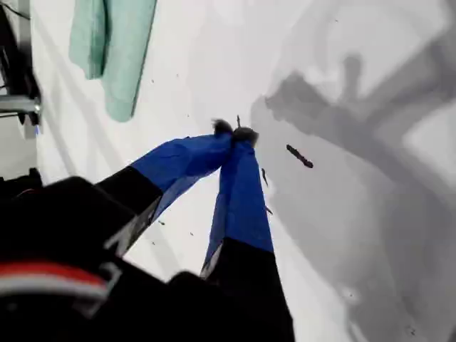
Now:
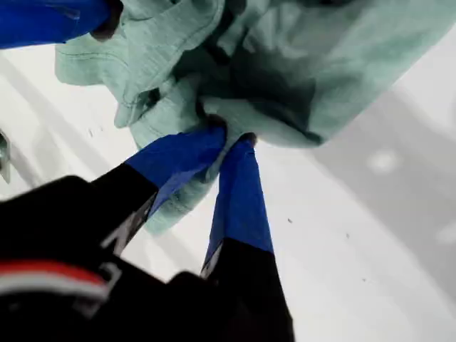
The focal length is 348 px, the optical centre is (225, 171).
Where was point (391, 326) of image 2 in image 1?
[213, 185]
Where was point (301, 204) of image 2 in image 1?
[152, 67]
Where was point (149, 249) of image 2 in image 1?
[81, 161]
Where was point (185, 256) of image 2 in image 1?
[99, 159]
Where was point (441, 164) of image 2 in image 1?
out of view
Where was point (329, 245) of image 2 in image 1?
[171, 106]
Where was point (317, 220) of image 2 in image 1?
[162, 81]
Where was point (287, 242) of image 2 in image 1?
[149, 115]
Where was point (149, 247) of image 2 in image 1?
[81, 159]
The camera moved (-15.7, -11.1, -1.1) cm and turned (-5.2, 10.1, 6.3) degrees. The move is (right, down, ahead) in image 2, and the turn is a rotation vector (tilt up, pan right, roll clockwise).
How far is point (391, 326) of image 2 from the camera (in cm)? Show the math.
Match in image 1: (213, 185)
Lens distortion: small
Without the rotation = (213, 185) rotated by (5.2, -10.1, -6.3) degrees = (151, 158)
Parallax in x = 151 − 391 = -240 px
Pixels from centre = 151 − 225 = -74 px
Depth = (focal length × move right − pixels from centre × move ahead) / parallax = (348 × (-15.7) − (-74) × (-1.1)) / (-240) = (-5463.6 − 81.4) / (-240) = -5545 / (-240) = 23.1 cm
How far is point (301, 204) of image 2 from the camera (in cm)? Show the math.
Match in image 1: (152, 67)
Lens distortion: small
Without the rotation = (152, 67) rotated by (5.2, -10.1, -6.3) degrees = (67, 37)
Parallax in x = 67 − 301 = -234 px
Pixels from centre = 67 − 225 = -158 px
Depth = (focal length × move right − pixels from centre × move ahead) / parallax = (348 × (-15.7) − (-158) × (-1.1)) / (-234) = (-5463.6 − 173.8) / (-234) = -5637.4 / (-234) = 24.1 cm
